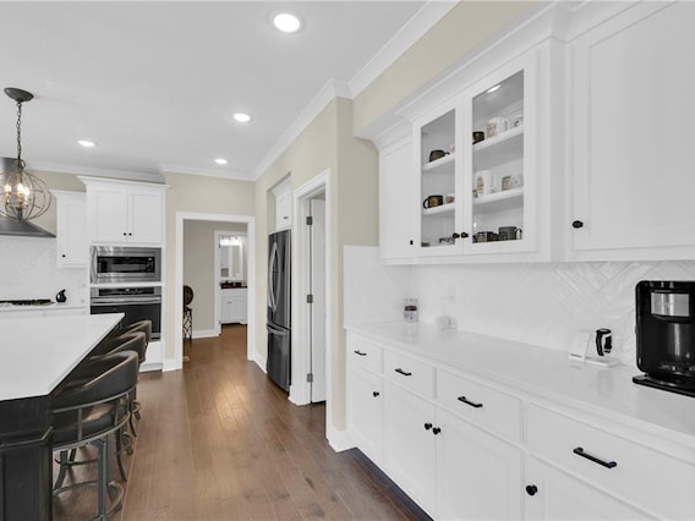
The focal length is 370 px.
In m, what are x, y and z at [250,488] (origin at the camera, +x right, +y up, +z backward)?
(-0.60, -1.42, -2.29)

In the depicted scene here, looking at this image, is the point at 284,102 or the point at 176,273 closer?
the point at 284,102

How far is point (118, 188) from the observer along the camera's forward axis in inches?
188

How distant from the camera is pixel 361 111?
275 centimetres

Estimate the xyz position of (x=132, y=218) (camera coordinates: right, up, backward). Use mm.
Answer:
(-2816, 554, -4827)

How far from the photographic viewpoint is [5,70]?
8.57 ft

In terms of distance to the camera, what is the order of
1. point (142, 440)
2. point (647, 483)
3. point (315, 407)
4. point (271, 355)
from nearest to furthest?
1. point (647, 483)
2. point (142, 440)
3. point (315, 407)
4. point (271, 355)

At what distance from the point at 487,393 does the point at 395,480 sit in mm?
1011

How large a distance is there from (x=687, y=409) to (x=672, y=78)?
3.51ft

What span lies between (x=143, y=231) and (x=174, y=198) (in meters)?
0.59

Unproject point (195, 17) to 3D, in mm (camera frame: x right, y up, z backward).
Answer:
(-860, 1370, -2081)

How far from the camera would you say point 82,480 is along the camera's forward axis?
2.37 m

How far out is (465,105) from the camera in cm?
196

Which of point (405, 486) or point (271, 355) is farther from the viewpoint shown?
point (271, 355)

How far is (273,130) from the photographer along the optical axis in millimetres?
3766

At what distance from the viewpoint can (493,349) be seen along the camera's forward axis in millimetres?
1924

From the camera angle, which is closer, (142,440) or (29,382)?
(29,382)

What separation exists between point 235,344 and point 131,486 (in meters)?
4.34

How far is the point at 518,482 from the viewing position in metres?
1.41

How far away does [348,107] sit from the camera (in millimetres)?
2875

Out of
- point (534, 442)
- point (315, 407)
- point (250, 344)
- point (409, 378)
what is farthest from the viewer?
point (250, 344)

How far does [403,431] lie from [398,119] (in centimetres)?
199

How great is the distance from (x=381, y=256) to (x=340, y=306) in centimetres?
50
